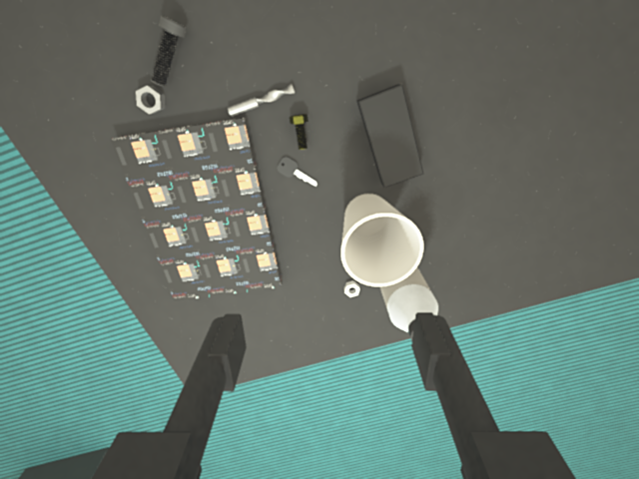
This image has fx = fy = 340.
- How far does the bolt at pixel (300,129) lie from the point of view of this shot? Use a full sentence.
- The z-distance from the camera to the bolt at pixel (300,129) is 15.3 in.
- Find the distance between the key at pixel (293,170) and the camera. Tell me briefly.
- The depth of the key at pixel (293,170) is 16.6 in.
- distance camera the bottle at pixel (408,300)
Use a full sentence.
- The camera sees the bottle at pixel (408,300) at a depth of 15.1 in.
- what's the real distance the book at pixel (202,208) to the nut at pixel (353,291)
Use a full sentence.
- The Euclidean distance from the book at pixel (202,208) to the nut at pixel (353,291) measures 9.5 in.
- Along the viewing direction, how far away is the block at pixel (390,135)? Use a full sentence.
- Along the camera's viewing axis, the block at pixel (390,135) is 15.1 in out.
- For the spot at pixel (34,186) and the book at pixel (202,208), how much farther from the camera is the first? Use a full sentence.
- Along the viewing axis, the spot at pixel (34,186) lies beyond the book at pixel (202,208) by 27.9 in.
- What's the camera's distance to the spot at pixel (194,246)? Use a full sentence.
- The spot at pixel (194,246) is at a depth of 17.6 in.
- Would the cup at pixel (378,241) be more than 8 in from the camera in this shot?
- Yes
